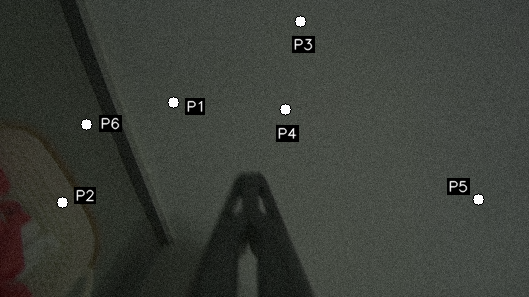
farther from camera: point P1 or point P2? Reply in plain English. Of the pair point P1 and point P2, the one farther out is point P1.
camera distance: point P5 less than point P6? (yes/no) no
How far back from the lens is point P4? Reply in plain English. In this image, the depth of point P4 is roughly 639 mm.
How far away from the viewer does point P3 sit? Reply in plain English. Along the camera's viewing axis, point P3 is 562 mm out.
